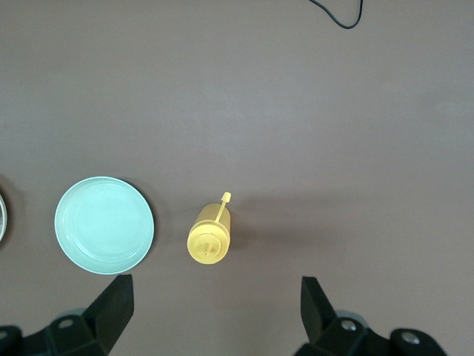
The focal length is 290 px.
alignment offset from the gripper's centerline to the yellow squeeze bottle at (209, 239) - left 0.03 meters, down 0.05 meters
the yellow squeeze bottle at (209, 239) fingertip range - 0.25 meters
